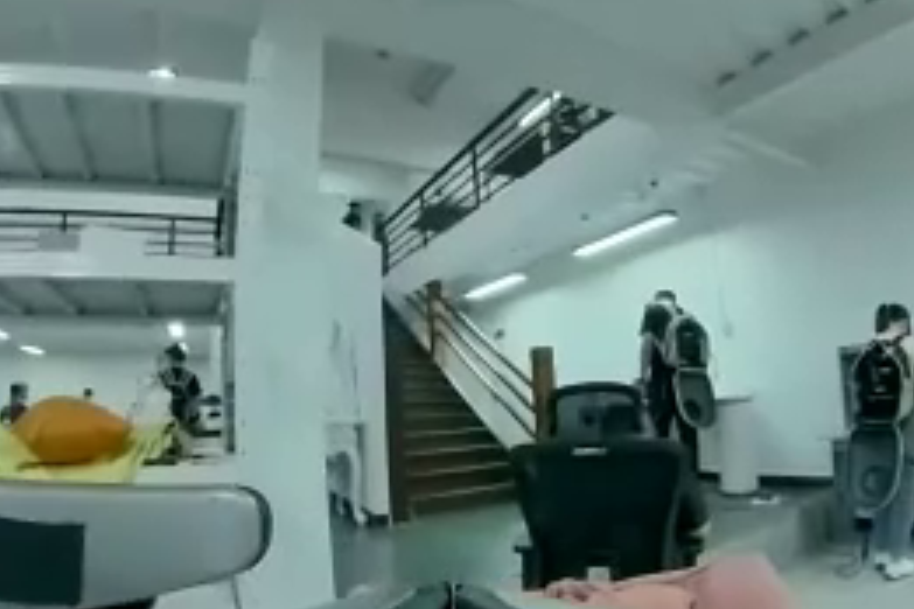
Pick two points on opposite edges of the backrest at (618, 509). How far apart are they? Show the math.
Physical size ≈ 46.3 cm
Edge pixels: (523, 509), (677, 509)
Apparent size = 677 − 523 = 154 px
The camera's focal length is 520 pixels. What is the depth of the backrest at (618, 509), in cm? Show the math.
Distance from the camera = focal length × physical size ÷ apparent size = 520 × 46.3 ÷ 154 = 156.3 cm
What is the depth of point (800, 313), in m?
3.489
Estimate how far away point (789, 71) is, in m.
2.490
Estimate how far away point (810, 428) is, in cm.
337.6
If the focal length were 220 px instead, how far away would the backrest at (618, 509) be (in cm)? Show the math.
Distance from the camera = focal length × physical size ÷ apparent size = 220 × 46.3 ÷ 154 = 66.1 cm
